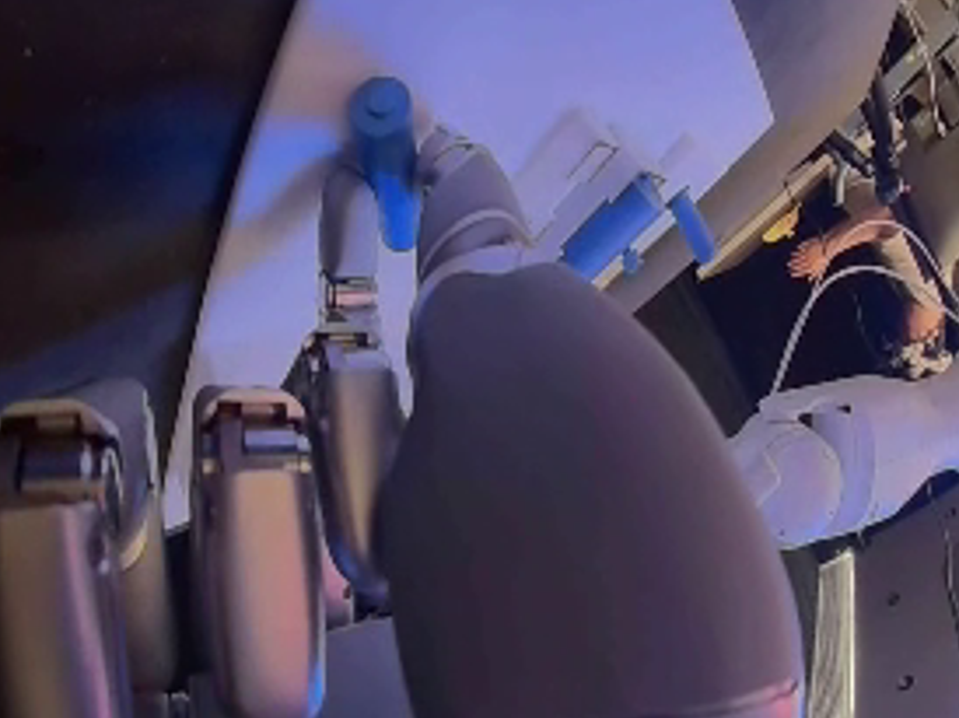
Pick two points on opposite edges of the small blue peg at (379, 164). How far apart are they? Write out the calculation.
True size ~ 1.7 cm
Endpoints: (351, 164), (418, 164)
Size in pixels = 418 - 351 = 67 px
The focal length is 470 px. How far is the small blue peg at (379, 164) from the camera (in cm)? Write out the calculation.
Depth = focal length * true size / size in pixels = 470 * 1.7 / 67 = 11.9 cm
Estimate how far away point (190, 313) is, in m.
0.14
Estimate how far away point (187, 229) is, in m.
0.11
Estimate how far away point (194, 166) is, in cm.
9.7
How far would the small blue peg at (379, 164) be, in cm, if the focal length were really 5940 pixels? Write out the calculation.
Depth = focal length * true size / size in pixels = 5940 * 1.7 / 67 = 150.7 cm
